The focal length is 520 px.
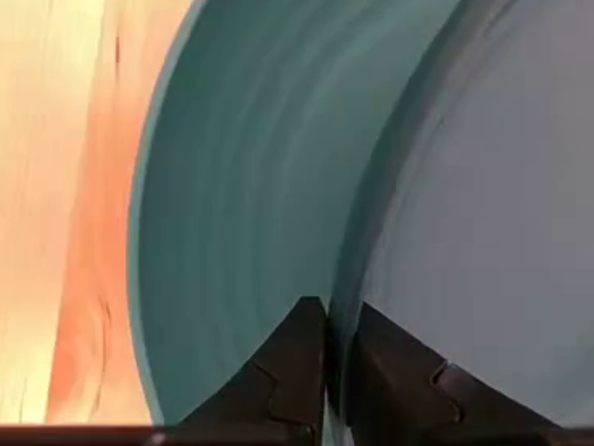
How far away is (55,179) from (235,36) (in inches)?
2.57

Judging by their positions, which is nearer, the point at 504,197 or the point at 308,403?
the point at 308,403

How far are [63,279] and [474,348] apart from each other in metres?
0.117

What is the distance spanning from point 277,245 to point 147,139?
0.167ft

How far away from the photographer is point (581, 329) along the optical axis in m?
0.157

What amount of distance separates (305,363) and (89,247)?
3.80 inches

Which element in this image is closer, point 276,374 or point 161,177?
point 276,374

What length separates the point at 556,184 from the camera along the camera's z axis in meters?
0.141

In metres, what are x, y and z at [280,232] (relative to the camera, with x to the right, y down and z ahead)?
(-0.005, 0.003, 0.165)

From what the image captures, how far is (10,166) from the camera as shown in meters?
0.141

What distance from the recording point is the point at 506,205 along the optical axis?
136mm

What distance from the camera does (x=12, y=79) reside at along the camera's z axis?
139 millimetres

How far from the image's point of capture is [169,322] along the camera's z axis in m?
0.157

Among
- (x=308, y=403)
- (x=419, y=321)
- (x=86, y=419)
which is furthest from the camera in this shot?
(x=86, y=419)

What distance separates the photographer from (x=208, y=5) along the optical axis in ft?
0.478

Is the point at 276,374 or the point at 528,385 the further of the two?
the point at 528,385

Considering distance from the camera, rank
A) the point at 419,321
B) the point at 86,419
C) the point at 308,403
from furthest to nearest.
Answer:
1. the point at 86,419
2. the point at 419,321
3. the point at 308,403

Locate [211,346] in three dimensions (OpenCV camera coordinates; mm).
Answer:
(-27, 38, 161)

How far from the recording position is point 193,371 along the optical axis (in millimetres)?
160

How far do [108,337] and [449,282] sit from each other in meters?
0.098

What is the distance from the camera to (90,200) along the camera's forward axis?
0.147 meters

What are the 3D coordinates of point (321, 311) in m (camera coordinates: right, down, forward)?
(0.004, 0.017, 0.098)

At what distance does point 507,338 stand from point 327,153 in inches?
2.98
